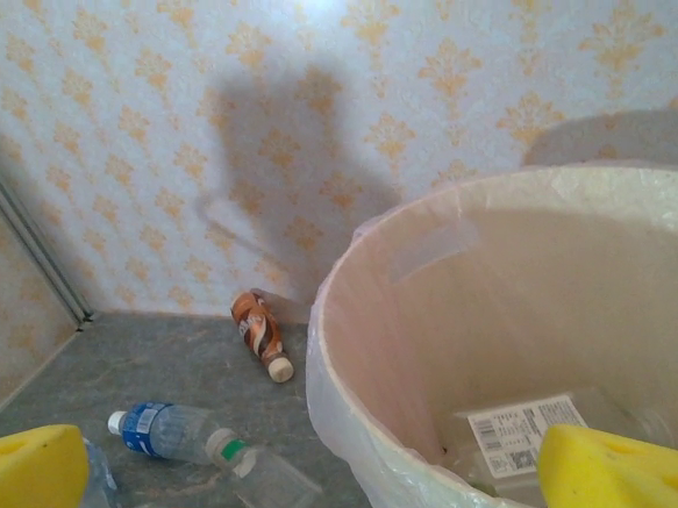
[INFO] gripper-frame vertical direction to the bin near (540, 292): down
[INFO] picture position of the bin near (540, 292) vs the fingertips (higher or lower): higher
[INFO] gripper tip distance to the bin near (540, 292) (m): 0.322
